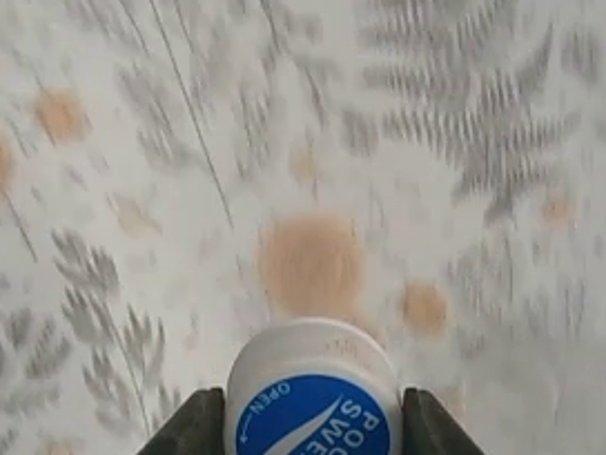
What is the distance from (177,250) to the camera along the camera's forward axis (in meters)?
0.361

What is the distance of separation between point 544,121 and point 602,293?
8.5cm

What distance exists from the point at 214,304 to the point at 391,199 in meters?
0.090

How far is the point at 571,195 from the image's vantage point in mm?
407

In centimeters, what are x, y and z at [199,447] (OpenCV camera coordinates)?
(-1.4, 2.9, 11.4)

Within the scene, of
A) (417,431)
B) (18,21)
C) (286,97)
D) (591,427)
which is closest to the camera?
(417,431)

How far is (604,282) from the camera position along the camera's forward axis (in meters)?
0.409

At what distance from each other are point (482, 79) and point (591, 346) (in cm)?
13.4

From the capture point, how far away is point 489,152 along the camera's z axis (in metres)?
0.398

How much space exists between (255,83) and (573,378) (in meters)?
0.197

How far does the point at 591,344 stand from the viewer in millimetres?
405

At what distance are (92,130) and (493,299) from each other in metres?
0.188

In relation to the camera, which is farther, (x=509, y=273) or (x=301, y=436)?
(x=509, y=273)

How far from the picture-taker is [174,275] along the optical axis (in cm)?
36.0

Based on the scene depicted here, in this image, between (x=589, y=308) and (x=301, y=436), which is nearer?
(x=301, y=436)

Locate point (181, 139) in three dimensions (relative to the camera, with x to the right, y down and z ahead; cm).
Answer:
(-5.0, -3.5, 36.4)

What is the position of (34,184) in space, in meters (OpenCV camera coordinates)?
(-0.105, -0.017, 0.349)

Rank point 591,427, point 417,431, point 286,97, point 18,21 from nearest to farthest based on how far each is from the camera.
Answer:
point 417,431
point 18,21
point 286,97
point 591,427

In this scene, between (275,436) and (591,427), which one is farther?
(591,427)

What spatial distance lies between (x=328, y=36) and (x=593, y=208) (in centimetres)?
14.7

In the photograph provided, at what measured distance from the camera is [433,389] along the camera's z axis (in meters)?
0.384

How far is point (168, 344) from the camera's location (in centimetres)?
35.7

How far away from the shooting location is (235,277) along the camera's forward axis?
1.200ft
